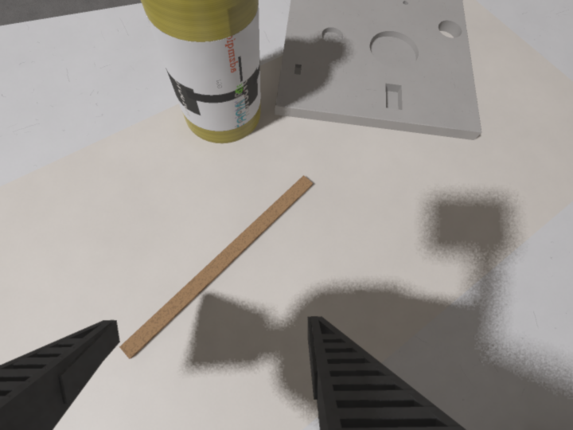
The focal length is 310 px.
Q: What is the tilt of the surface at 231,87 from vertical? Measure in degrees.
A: 0
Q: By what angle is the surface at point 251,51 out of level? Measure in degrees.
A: 90
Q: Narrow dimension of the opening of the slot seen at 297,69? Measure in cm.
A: 0.5
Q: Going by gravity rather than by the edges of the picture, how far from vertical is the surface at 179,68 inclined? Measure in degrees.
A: 0
